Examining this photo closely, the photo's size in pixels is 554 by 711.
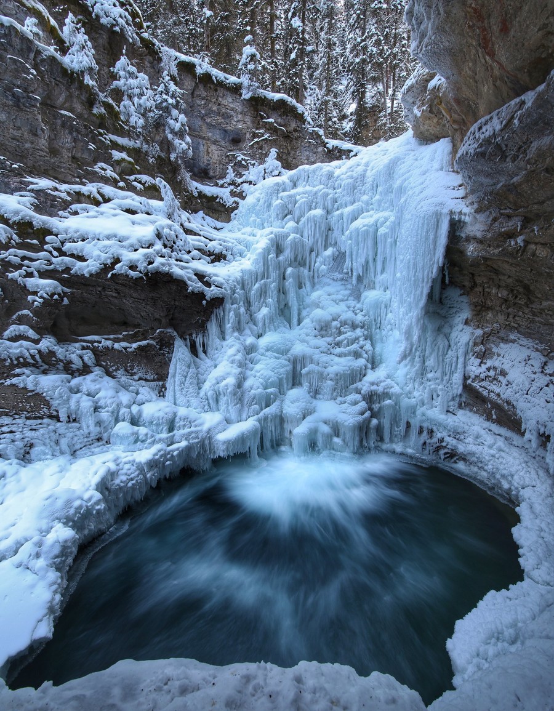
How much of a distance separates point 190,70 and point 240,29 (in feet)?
22.4

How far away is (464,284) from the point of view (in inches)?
279

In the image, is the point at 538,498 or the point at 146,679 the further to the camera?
the point at 538,498

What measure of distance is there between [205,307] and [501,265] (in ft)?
19.4

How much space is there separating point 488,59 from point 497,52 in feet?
0.79

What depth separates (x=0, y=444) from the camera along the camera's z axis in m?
5.29

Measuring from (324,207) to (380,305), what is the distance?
11.4 feet

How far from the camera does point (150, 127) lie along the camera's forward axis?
9.13 metres

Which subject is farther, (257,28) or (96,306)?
(257,28)

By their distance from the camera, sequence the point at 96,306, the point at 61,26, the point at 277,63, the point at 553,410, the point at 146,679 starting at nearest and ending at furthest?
the point at 146,679 → the point at 553,410 → the point at 96,306 → the point at 61,26 → the point at 277,63

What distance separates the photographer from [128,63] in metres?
8.65

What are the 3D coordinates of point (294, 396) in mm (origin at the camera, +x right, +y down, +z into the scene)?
(415, 976, 7742)

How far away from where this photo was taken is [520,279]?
18.4 feet

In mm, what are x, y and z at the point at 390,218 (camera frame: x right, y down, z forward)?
(2841, -3419, 8188)

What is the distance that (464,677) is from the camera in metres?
3.04

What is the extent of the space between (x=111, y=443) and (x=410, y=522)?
558 cm

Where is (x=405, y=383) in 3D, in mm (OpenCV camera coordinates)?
(3049, 673, 7773)

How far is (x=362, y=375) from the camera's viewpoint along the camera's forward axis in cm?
801

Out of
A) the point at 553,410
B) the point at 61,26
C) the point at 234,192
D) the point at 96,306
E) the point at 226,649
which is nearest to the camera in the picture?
the point at 226,649

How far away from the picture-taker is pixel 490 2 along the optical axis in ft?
10.5

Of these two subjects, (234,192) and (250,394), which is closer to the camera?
(250,394)

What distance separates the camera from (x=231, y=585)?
449 cm

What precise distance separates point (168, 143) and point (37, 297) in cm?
655
